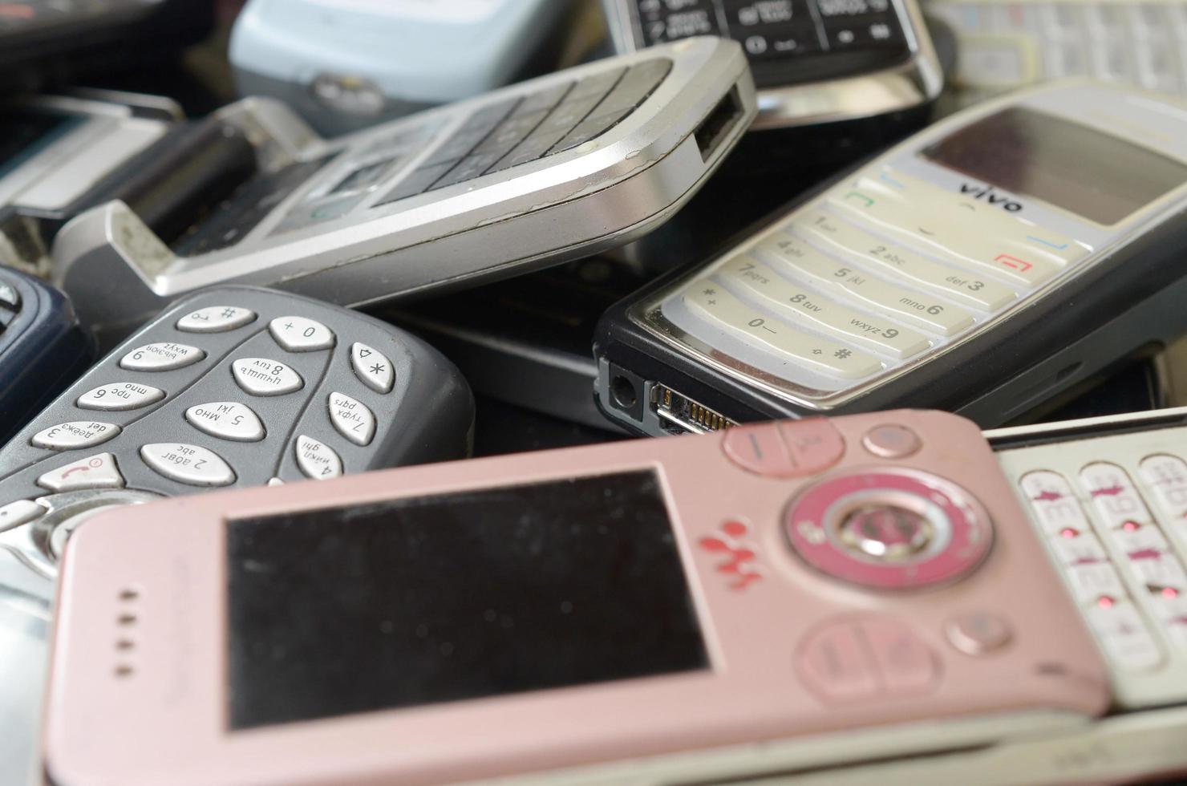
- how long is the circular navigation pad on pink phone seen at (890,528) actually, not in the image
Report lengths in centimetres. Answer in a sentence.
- It measures roughly 1.9 cm.
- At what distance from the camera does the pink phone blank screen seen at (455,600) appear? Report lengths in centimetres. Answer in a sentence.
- It's roughly 16.6 cm from the lens.
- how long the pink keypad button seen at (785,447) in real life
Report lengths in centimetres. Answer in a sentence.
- It measures roughly 1.2 cm.
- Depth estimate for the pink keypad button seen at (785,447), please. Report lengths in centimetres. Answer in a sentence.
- It's roughly 17.9 cm from the lens.
